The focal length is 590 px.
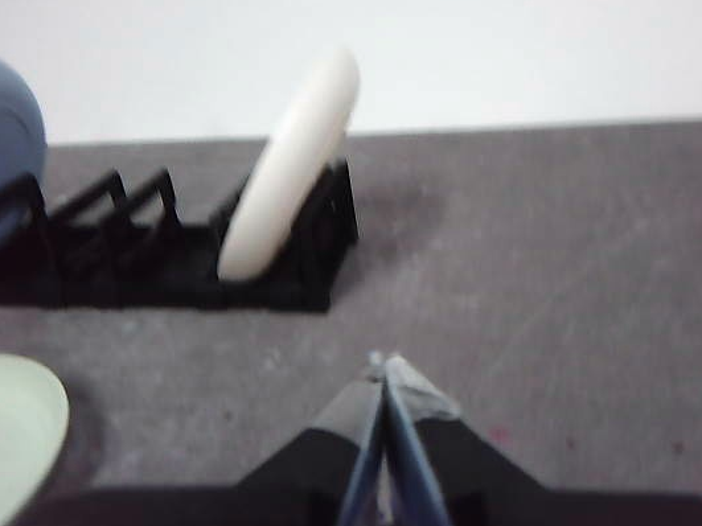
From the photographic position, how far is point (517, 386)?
35.3 cm

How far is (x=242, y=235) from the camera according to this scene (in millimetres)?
390

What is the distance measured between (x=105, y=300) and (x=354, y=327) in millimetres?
208

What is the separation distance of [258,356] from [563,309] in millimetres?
214

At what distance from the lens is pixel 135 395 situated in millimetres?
395

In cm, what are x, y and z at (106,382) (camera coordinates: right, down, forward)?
(-16.3, 8.0, 41.1)

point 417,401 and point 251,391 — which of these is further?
point 251,391

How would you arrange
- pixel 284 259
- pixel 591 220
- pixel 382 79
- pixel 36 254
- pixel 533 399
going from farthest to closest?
pixel 382 79
pixel 36 254
pixel 591 220
pixel 284 259
pixel 533 399

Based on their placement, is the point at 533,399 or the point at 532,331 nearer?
the point at 533,399

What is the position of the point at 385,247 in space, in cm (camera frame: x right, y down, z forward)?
(3.0, -1.3, 52.1)

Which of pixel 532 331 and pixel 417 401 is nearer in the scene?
pixel 417 401

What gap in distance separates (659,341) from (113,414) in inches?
13.62

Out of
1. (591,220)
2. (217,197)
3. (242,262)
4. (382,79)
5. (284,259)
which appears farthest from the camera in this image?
(382,79)

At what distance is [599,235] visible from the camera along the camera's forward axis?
1.604ft

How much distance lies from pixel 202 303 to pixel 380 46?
0.429 meters

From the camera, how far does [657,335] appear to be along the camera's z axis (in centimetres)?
37.4

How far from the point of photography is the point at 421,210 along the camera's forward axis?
576 millimetres

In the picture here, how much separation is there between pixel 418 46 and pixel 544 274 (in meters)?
0.395

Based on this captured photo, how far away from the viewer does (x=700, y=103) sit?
0.689m

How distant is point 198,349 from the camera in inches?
16.84

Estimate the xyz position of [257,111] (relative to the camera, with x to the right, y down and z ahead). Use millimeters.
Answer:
(-126, -205, 812)

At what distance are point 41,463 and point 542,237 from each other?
0.392 m

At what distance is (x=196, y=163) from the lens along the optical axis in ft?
2.504
